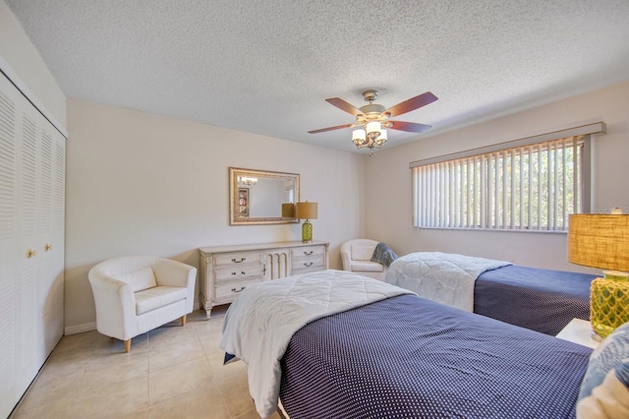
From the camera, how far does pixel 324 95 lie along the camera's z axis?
2.63 meters

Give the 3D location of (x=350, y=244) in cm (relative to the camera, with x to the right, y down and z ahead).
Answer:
(64, 62, 456)

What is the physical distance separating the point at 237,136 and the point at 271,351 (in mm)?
3163

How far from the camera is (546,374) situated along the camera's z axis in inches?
35.3

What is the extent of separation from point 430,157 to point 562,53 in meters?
2.03

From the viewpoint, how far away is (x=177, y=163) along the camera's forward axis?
130 inches

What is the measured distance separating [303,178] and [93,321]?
3234 mm

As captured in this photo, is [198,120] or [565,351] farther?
[198,120]

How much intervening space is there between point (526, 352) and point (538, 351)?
58mm

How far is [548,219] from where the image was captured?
281 centimetres

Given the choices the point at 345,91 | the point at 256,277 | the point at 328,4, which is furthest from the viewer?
the point at 256,277

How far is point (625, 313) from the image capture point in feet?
3.82

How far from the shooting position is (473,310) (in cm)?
223

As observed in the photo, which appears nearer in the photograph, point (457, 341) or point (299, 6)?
point (457, 341)

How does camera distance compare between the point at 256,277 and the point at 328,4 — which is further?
the point at 256,277

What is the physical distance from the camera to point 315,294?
168 cm

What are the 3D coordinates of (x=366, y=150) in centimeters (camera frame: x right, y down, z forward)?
(100, -114, 496)

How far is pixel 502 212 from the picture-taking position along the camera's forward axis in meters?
3.19

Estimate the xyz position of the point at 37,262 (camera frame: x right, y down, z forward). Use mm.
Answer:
(-2140, 407, 1974)

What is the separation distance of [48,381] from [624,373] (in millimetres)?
3116

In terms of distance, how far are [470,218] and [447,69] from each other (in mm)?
2137

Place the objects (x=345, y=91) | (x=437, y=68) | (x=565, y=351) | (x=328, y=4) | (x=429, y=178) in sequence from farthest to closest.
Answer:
1. (x=429, y=178)
2. (x=345, y=91)
3. (x=437, y=68)
4. (x=328, y=4)
5. (x=565, y=351)

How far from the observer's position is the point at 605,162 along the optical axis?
247 cm
